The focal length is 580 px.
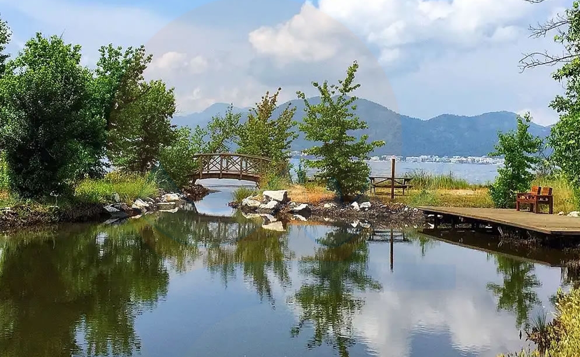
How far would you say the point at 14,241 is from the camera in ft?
44.9

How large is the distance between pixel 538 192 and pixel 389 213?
538 centimetres

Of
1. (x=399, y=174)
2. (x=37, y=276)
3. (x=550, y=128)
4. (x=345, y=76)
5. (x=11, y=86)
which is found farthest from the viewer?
(x=399, y=174)

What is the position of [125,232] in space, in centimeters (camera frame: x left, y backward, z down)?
(462, -1631, 152)

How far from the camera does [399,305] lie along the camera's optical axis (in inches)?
335

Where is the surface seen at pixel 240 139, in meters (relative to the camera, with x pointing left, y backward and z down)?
(2.97, -35.06, -2.36)

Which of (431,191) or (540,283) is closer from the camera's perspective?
(540,283)

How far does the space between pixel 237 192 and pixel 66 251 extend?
14988 mm

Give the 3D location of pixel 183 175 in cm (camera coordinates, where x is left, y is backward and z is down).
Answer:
(514, -2808, -15)

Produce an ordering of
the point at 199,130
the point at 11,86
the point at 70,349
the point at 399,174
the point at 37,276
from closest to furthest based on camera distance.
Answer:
the point at 70,349
the point at 37,276
the point at 11,86
the point at 399,174
the point at 199,130

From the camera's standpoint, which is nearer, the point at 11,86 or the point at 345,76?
the point at 11,86

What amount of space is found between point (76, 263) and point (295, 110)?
23.5m

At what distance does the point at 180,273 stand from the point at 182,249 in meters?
3.08

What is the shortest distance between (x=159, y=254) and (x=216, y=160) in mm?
17248

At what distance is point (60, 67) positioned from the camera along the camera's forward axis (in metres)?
18.0

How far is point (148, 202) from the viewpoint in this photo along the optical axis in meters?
23.8

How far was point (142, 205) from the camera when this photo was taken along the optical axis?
2257cm

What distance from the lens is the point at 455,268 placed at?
11580 mm

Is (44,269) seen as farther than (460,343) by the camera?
Yes

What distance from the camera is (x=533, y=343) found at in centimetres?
670

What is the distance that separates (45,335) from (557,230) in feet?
34.5

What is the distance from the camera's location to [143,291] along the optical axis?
918 centimetres

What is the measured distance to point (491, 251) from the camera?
541 inches
